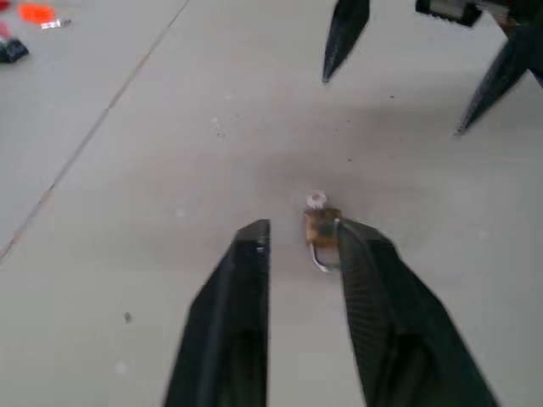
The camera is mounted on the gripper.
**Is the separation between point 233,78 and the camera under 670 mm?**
Yep

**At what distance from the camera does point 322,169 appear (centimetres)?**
24.0 cm

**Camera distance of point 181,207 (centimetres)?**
22.3 cm

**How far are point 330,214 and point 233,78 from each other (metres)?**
0.192 m

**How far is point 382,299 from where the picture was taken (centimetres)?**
6.5 cm

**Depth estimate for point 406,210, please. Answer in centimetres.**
21.4 cm

